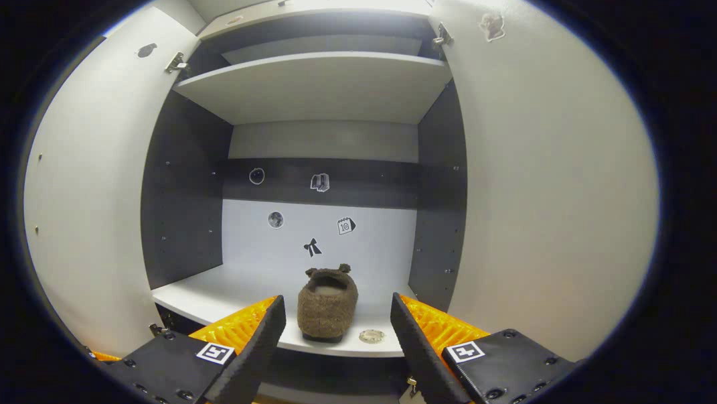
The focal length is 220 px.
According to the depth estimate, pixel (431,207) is 39 cm from the camera.
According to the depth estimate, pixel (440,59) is 25 cm from the camera.
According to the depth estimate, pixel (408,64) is 26 cm from the camera.
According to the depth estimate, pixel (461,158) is 26 cm from the camera.
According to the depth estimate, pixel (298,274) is 48 cm from the camera.
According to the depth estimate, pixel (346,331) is 26 cm from the camera.
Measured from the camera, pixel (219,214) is 47 cm away.
